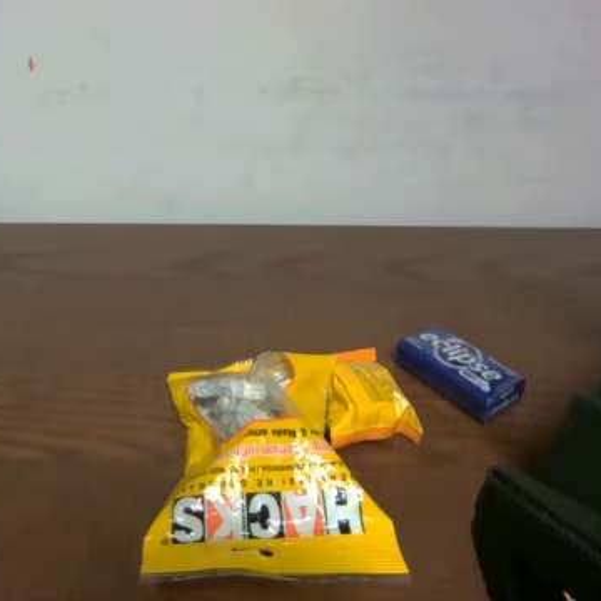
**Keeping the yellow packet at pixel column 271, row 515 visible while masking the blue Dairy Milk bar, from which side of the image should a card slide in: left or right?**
right

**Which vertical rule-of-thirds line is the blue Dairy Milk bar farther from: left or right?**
left

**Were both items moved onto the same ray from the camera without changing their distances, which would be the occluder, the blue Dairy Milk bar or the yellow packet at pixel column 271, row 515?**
the yellow packet

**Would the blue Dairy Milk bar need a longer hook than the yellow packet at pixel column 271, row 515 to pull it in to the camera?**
yes

